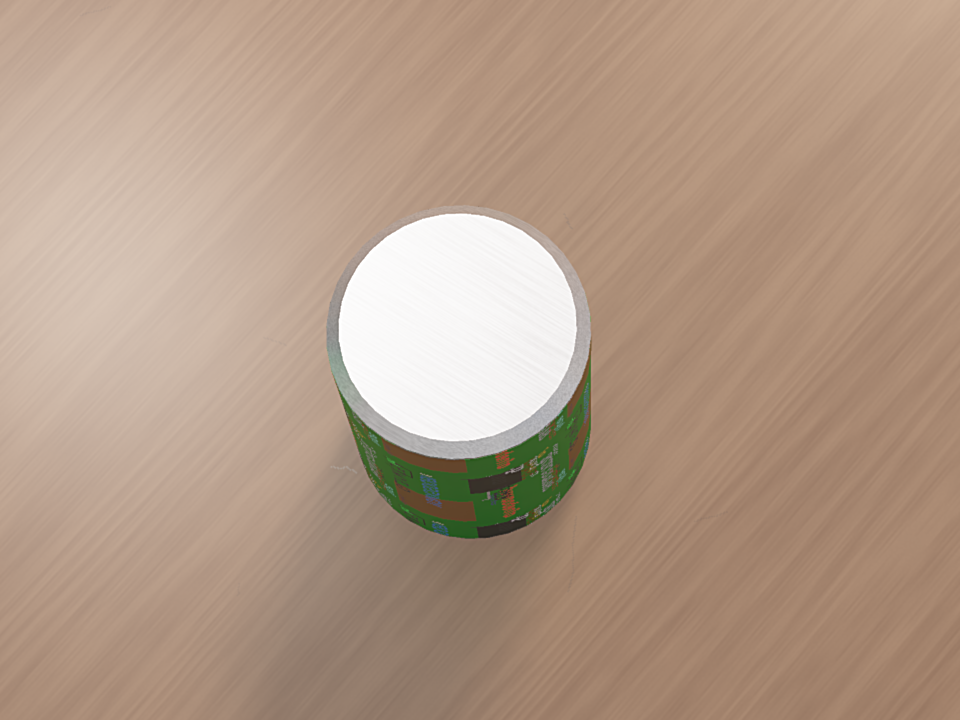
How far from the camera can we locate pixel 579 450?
80.2cm

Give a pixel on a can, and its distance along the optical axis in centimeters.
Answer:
(464, 369), 72.9 centimeters

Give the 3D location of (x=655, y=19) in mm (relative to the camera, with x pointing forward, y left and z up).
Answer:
(875, -58, 113)

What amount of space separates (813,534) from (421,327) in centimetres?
16.4

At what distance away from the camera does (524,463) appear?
2.458 ft

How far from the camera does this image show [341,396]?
739 millimetres

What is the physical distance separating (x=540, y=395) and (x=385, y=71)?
0.187 metres

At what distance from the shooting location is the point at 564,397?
728 millimetres

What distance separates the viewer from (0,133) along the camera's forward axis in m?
0.873

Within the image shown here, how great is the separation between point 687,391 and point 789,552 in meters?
0.061

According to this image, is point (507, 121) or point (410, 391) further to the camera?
point (507, 121)

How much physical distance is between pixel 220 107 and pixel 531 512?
17.6cm

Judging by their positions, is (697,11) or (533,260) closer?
(533,260)

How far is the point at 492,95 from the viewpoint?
2.853 feet

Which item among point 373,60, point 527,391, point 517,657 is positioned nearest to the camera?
point 527,391

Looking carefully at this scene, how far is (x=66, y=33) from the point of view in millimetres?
882

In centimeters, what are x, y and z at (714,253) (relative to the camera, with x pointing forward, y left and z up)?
(85.1, -7.6, 3.4)

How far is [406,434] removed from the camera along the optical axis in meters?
0.725
